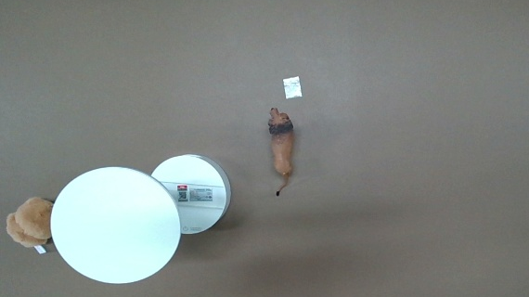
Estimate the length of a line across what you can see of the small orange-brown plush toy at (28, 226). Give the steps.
Physical span ≈ 7.3 cm
Edge pixels: (27, 246), (30, 199)
Apparent span = √((30 − 27)² + (246 − 199)²) = 47 px
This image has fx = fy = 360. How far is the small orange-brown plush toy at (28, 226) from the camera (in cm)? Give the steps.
Distance from the camera = focal length × physical span ÷ apparent span = 360 × 7.3 ÷ 47 = 55.9 cm
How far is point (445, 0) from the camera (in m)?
0.524
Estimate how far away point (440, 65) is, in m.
0.538
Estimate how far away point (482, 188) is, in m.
0.566
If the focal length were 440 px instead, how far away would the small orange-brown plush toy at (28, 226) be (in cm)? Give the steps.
Distance from the camera = focal length × physical span ÷ apparent span = 440 × 7.3 ÷ 47 = 68.3 cm
